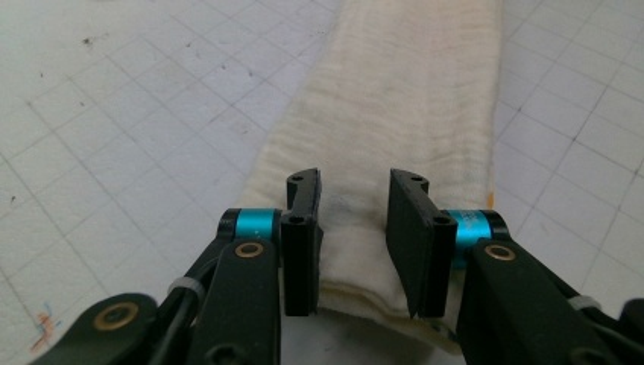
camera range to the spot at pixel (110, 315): 0.054 metres
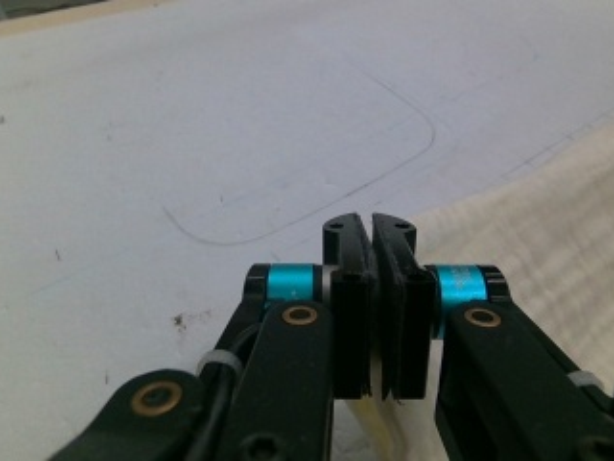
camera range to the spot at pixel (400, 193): 0.187 metres
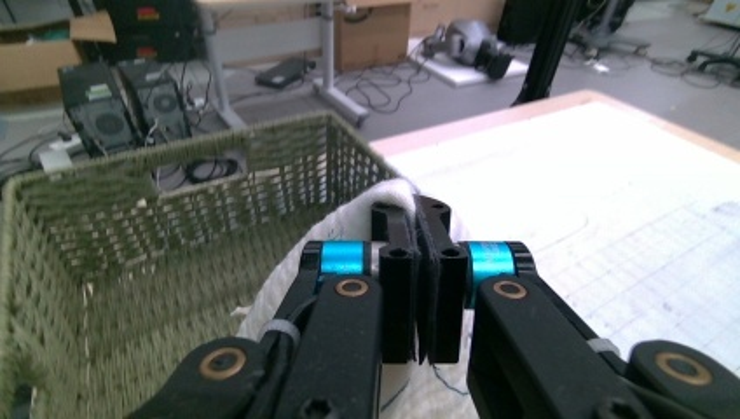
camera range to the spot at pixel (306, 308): 0.072 metres
